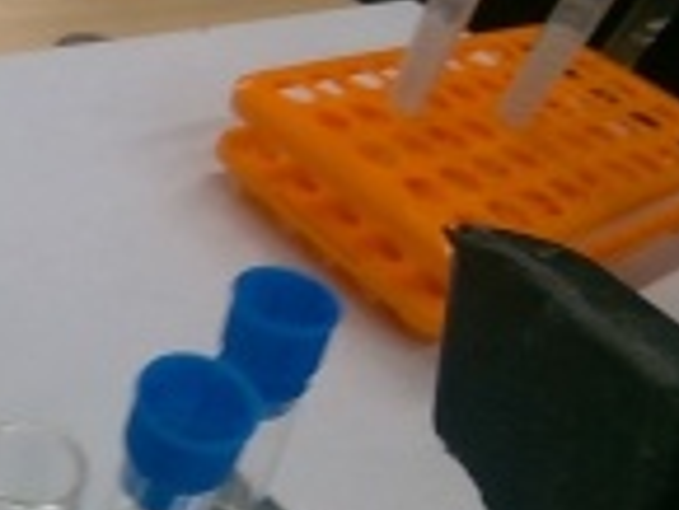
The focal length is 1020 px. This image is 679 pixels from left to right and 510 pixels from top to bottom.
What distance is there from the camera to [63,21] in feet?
1.773

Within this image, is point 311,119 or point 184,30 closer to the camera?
point 311,119

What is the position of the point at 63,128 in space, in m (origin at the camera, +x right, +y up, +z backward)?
(-0.114, 0.053, -0.414)

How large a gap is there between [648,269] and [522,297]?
421mm

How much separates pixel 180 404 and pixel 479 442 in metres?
0.042

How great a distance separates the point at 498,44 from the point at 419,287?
0.195 metres

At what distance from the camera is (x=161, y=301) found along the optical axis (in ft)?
1.146

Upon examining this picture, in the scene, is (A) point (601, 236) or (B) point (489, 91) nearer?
(A) point (601, 236)

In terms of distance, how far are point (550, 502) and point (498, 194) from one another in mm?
307

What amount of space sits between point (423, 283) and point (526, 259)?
27.7cm

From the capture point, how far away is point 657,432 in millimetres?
81

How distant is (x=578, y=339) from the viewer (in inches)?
3.56

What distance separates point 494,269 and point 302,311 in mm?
54

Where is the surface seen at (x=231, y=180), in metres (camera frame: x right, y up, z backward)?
(-0.046, 0.031, -0.431)

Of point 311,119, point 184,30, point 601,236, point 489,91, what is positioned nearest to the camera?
point 311,119

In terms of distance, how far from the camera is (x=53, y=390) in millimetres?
294

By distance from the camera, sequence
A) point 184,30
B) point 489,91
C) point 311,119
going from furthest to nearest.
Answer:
1. point 184,30
2. point 489,91
3. point 311,119

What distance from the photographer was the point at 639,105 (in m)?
0.525

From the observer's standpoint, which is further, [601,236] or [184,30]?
[184,30]

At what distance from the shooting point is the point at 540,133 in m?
0.456

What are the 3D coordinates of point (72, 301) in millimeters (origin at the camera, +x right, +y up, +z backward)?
(-88, -15, -330)

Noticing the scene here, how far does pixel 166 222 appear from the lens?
0.388 metres

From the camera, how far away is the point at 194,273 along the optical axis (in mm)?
370
